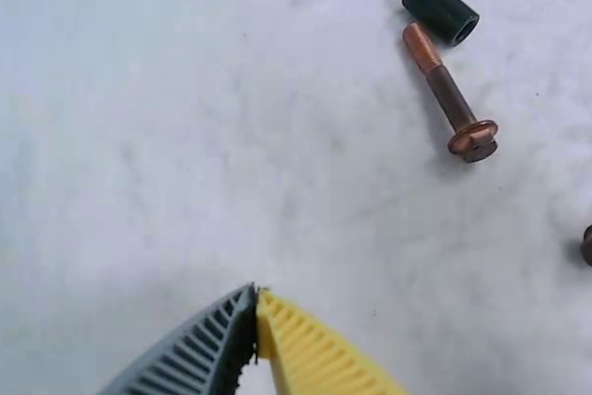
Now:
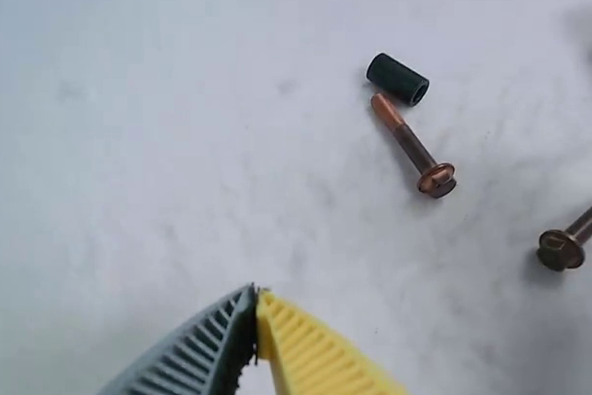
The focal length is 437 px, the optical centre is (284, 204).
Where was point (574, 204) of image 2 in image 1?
out of view
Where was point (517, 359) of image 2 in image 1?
[539, 362]
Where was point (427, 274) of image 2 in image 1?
[446, 252]
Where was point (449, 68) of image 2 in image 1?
[502, 4]
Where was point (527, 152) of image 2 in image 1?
[582, 119]
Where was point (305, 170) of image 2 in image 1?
[314, 109]
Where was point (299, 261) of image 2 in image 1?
[296, 219]
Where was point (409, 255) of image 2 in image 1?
[428, 227]
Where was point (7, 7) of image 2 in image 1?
out of view
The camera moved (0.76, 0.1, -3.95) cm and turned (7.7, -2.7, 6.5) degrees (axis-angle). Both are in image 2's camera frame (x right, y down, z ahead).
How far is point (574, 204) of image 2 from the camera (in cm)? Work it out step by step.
In image 1: out of view, so can't triangulate
Estimated depth ≈ 20.6 cm
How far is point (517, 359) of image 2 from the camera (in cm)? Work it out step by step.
In image 1: (539, 362)
Lens distortion: small
With the camera's turn undone = (539, 362) rotated by (-7.7, 2.7, -6.5) degrees = (605, 404)
Shift in x = 605 - 517 = 88 px
Pixels from centre = 605 - 284 = 321 px
Depth = (focal length * move right - pixels from centre * move ahead) / shift = (437 * 0.76 - 321 * (-3.95)) / 88 = (332.12 - (-1267.95)) / 88 = 1600.07 / 88 = 18.2 cm
